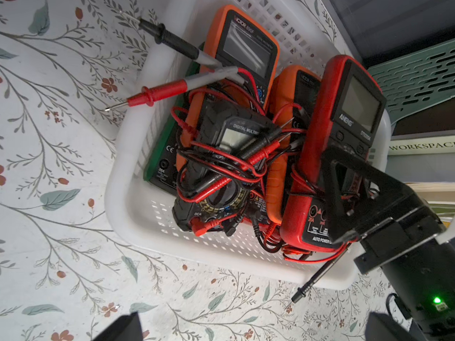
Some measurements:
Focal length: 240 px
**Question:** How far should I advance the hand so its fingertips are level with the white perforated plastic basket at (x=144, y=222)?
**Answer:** 10.3cm.

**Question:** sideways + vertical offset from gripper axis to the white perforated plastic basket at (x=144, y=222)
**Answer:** Left by 8.6cm, then down by 2.4cm.

